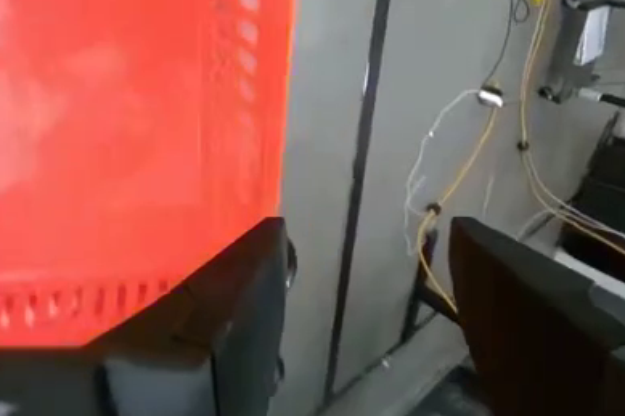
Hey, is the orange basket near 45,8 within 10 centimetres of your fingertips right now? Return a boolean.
False
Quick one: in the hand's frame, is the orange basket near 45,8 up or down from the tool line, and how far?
Up: 4.3 centimetres
